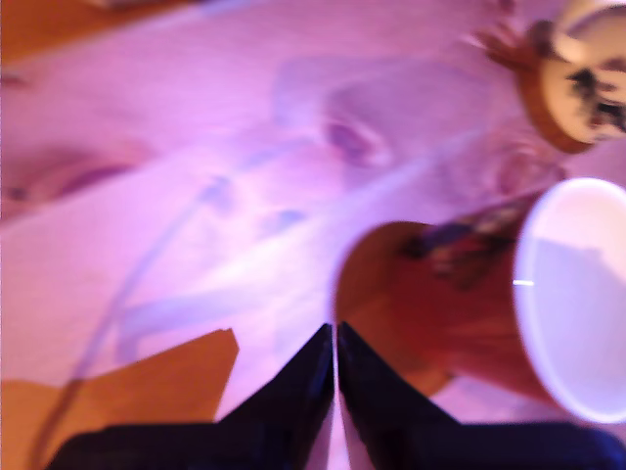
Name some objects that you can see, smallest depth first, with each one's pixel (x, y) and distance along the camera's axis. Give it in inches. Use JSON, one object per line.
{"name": "red mug", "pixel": [526, 295], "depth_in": 5.4}
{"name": "cream mug", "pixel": [584, 80], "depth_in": 10.6}

